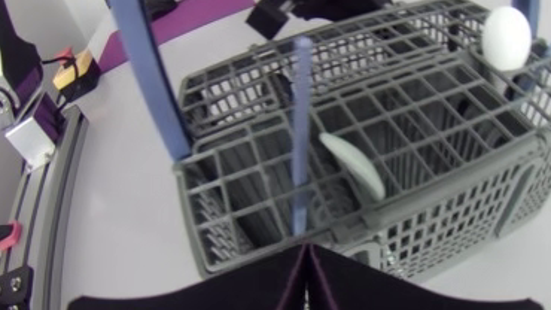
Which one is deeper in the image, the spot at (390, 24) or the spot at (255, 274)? spot at (390, 24)
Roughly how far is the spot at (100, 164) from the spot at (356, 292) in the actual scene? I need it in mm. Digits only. 409
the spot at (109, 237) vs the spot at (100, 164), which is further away spot at (100, 164)
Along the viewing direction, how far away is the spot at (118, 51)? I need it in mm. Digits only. 643
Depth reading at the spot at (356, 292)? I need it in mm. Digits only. 59
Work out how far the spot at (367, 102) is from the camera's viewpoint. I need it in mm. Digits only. 162
